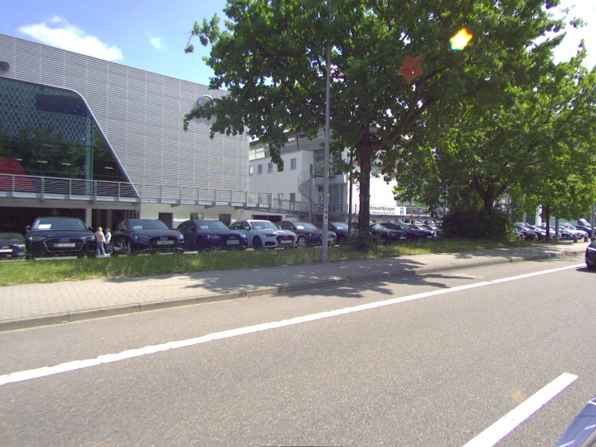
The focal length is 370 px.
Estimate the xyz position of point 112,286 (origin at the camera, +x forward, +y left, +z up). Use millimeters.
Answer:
(7328, 3637, -1187)

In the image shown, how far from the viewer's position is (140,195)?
27.1 m

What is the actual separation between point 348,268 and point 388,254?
12.9ft

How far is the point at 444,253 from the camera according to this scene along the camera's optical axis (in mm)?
15184

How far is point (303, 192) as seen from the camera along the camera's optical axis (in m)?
42.1

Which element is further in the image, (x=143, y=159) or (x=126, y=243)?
(x=143, y=159)

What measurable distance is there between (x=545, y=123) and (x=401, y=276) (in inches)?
610

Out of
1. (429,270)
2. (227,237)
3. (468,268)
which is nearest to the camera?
(429,270)

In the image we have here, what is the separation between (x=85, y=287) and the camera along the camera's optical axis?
23.4 feet

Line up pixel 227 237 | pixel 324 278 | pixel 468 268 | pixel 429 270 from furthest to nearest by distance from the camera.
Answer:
pixel 227 237 > pixel 468 268 > pixel 429 270 > pixel 324 278

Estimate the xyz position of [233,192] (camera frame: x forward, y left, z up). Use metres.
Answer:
(31.60, 5.50, 2.55)

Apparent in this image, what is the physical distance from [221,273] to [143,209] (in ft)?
68.3

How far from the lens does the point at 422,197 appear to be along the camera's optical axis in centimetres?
2864

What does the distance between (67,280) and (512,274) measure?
1153 centimetres

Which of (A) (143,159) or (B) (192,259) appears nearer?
(B) (192,259)

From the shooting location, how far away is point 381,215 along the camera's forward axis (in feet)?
141

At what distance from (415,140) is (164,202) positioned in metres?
18.7

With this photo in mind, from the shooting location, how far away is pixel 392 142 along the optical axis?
57.5 ft

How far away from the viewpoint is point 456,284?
891 cm

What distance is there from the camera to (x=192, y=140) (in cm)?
2919

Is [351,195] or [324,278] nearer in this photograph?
[324,278]

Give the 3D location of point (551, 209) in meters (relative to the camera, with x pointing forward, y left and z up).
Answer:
(28.26, -19.61, 1.07)

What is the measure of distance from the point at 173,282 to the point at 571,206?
96.3 feet
